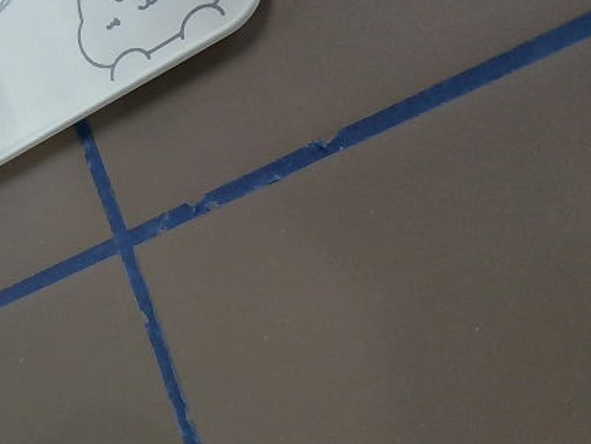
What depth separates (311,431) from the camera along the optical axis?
1.115 ft

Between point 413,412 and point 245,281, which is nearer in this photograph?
point 413,412

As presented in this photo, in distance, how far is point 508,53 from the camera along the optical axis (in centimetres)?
30.0

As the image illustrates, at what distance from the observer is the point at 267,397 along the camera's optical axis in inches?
13.65

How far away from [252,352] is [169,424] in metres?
0.068

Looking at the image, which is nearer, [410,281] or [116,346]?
[410,281]

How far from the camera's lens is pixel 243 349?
1.148 ft

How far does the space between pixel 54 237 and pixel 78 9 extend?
5.42 inches

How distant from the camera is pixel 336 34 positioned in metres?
0.325

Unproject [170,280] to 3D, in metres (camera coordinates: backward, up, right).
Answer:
(-0.362, -0.032, -0.069)

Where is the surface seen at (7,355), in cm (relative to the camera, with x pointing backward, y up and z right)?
(-40.3, -8.4, -18.1)

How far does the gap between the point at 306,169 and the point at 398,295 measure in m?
0.076

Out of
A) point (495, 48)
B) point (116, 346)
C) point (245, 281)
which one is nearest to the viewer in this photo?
point (495, 48)

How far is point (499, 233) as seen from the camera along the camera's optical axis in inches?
12.06

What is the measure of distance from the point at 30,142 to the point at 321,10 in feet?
0.619

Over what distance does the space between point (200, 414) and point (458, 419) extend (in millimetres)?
134

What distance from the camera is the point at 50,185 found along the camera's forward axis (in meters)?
0.387

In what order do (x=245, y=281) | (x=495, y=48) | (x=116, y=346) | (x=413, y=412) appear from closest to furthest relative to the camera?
(x=495, y=48) → (x=413, y=412) → (x=245, y=281) → (x=116, y=346)

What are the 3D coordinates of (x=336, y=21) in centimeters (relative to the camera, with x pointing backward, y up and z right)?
(-32.5, 10.0, 2.0)

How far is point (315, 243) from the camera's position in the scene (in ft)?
1.097

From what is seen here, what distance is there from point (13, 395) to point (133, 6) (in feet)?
0.819

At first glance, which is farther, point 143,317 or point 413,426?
point 143,317

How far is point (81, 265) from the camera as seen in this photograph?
0.382m
